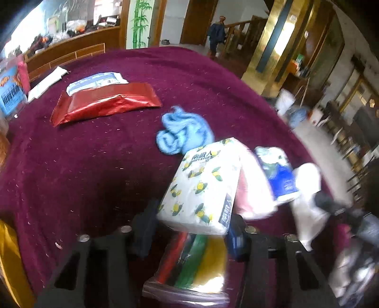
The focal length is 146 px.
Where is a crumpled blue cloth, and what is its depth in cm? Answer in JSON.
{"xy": [182, 135], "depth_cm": 14.5}
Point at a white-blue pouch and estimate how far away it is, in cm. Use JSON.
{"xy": [97, 80], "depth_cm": 19.5}
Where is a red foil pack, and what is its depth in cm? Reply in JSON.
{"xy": [104, 101], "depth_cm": 16.4}
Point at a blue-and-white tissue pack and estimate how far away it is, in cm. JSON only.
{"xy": [279, 173], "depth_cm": 13.7}
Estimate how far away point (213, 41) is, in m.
2.172
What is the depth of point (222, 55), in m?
2.358
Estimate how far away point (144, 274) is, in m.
0.090
